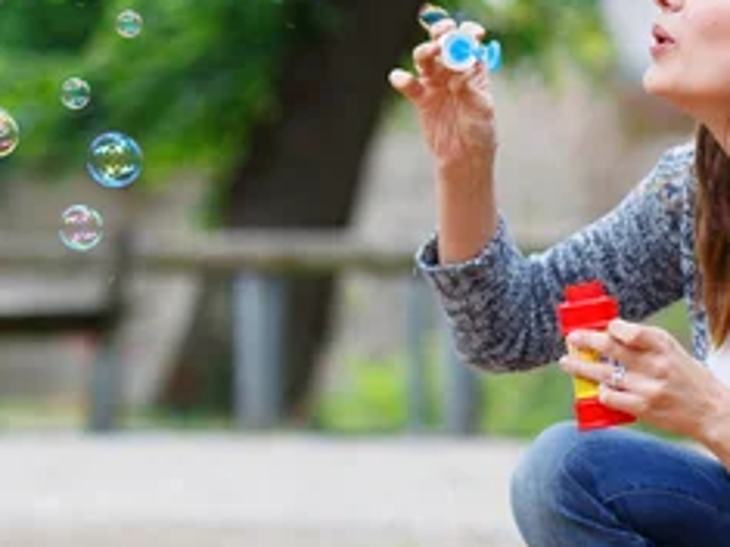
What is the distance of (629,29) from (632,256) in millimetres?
34243

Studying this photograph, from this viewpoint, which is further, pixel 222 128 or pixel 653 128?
pixel 653 128

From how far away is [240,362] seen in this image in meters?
24.2

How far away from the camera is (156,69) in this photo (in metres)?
25.5

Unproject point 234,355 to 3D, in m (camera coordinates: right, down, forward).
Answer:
(-0.64, 0.40, 26.46)

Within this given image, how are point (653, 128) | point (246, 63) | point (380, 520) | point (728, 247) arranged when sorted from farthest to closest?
1. point (653, 128)
2. point (246, 63)
3. point (380, 520)
4. point (728, 247)

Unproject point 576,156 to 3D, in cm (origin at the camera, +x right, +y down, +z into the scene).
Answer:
(134, -74, 3428)

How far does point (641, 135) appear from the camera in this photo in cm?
3369

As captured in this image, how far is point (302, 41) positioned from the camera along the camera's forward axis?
25.8 meters

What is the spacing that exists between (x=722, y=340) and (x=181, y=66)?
19085 mm

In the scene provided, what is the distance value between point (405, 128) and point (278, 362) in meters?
9.59

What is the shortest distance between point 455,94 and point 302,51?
1932cm

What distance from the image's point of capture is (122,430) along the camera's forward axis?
24.2 metres

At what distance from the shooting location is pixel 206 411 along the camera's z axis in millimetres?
26231

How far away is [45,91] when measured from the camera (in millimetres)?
24305

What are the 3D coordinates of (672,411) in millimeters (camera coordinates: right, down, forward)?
(322, 145, 5649)

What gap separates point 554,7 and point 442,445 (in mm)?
7287

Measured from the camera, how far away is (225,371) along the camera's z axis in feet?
86.7

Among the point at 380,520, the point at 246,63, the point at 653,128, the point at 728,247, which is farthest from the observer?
the point at 653,128

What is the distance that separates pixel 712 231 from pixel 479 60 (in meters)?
0.35

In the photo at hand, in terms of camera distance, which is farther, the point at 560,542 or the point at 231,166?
the point at 231,166

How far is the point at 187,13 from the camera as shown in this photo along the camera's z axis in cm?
2539

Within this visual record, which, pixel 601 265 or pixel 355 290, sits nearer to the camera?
pixel 601 265
